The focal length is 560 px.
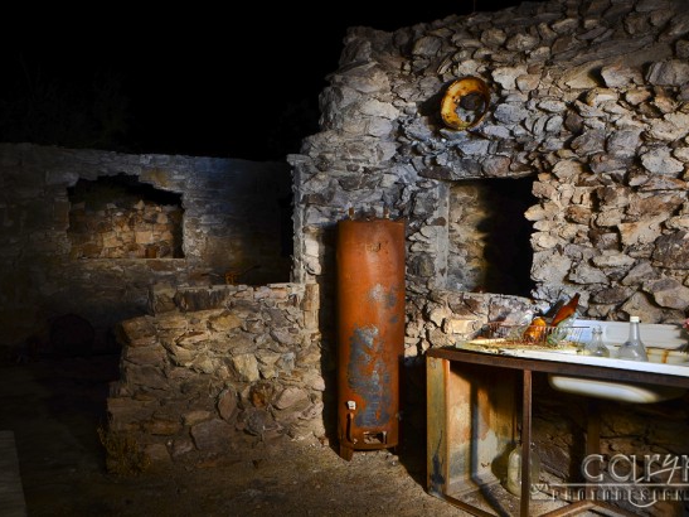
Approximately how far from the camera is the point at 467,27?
470cm

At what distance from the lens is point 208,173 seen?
339 inches

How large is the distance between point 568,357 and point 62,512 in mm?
3482

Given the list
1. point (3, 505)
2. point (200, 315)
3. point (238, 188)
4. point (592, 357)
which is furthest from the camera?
point (238, 188)

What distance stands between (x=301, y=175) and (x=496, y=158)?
1747mm

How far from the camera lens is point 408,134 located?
16.5 feet

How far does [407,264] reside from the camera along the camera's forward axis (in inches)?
200

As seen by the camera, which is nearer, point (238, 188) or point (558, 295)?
point (558, 295)

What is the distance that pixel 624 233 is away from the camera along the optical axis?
393cm

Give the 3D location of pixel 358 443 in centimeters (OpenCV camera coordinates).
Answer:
(11, 151, 461)

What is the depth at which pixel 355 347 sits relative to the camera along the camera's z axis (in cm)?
462

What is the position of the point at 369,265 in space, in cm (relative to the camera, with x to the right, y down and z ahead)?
(21, 6, 461)

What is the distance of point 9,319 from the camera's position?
7.57 meters

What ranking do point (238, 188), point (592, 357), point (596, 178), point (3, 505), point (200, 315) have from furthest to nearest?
point (238, 188) > point (200, 315) > point (596, 178) > point (592, 357) > point (3, 505)

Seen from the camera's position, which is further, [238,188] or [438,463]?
[238,188]

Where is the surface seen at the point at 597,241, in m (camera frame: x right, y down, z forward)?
(1.83, -0.12, 4.08)

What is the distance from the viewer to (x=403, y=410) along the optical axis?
5075 mm

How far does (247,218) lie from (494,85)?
17.3ft

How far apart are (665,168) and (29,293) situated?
7.60 meters

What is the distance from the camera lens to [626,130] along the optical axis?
12.8 ft

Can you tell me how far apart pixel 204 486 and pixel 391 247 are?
235 centimetres

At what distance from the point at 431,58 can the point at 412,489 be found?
355 centimetres
